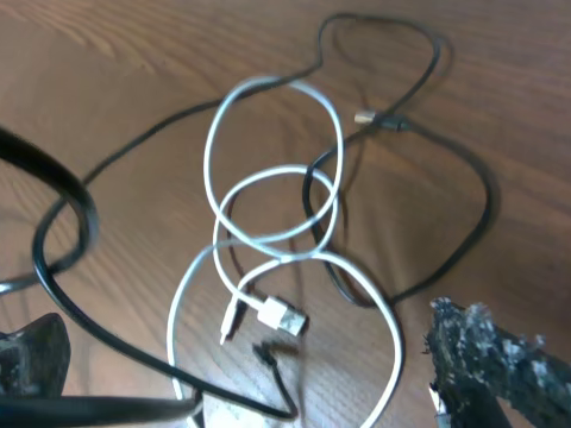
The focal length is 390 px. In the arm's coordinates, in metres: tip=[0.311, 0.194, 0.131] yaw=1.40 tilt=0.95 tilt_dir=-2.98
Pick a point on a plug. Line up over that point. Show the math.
Plug: at (280, 315)
Spot straight below the gripper: (343, 378)
Gap right in the picture: about -0.034 m
Gap up in the picture: about 0.036 m
Picture right, in the arm's axes = (cos(yaw), sin(yaw)) = (cos(1.40), sin(1.40)) = (0.170, 0.985)
Picture up, in the arm's axes = (-sin(yaw), cos(yaw)) = (-0.985, 0.170)
Move = gap right * picture right + gap up * picture up = -0.034 * (0.170, 0.985) + 0.036 * (-0.985, 0.170) = (-0.041, -0.027) m
Goal = tip + move = (0.311, 0.194) + (-0.041, -0.027) = (0.270, 0.167) m
Length of the move = sqrt((-0.041)^2 + (-0.027)^2) = 0.049 m
Already lined up (within 0.02 m)? 0.049 >= 0.02, so no
